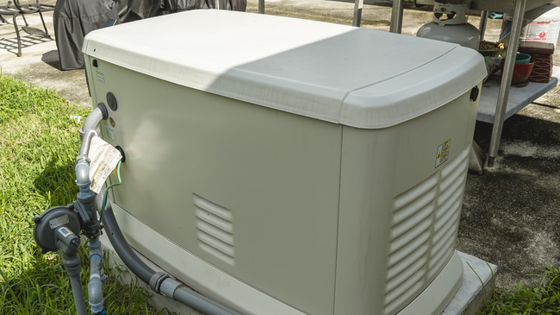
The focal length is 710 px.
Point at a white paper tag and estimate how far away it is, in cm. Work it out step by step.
Position in the image: (102, 162)
Endpoints: (96, 192), (104, 141)
Apparent size = sqrt((104 - 96)^2 + (192 - 141)^2) = 52 px
Actual size ≈ 17.0 cm
Distance = focal length * actual size / apparent size = 710 * 17.0 / 52 = 232.1 cm
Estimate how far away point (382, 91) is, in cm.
180.8
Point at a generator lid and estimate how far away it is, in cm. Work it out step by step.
Position in the image: (296, 65)
Endpoints: (86, 40), (479, 82)
Apparent size = sqrt((479 - 86)^2 + (82 - 40)^2) = 395 px
Actual size ≈ 113.9 cm
Distance = focal length * actual size / apparent size = 710 * 113.9 / 395 = 204.7 cm
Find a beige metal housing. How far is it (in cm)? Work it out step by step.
Position in the image: (294, 169)
Endpoints: (84, 48), (459, 266)
Apparent size = sqrt((459 - 84)^2 + (266 - 48)^2) = 434 px
Actual size ≈ 126.7 cm
Distance = focal length * actual size / apparent size = 710 * 126.7 / 434 = 207.3 cm
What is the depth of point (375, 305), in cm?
204.4
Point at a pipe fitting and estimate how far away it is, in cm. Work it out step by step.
Position in the image: (94, 119)
Endpoints: (79, 135), (105, 106)
Apparent size = sqrt((105 - 79)^2 + (135 - 106)^2) = 39 px
Actual size ≈ 13.5 cm
Distance = focal length * actual size / apparent size = 710 * 13.5 / 39 = 245.8 cm
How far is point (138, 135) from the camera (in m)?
2.38
